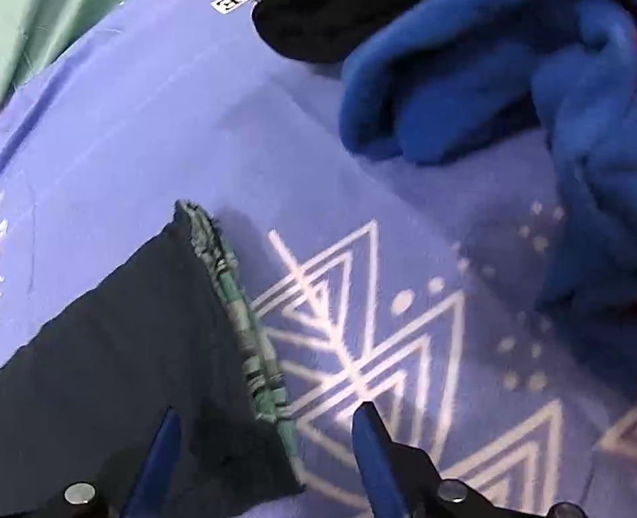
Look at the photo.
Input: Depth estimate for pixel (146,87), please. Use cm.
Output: About 35.6 cm from the camera.
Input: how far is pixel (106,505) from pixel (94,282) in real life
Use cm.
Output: Around 20.8 cm, point to point.
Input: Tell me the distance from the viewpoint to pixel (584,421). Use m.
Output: Around 0.091 m.
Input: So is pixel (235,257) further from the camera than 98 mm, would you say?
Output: yes
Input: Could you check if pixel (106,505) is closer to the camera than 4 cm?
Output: no
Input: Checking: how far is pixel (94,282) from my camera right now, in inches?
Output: 9.5 in, roughly.
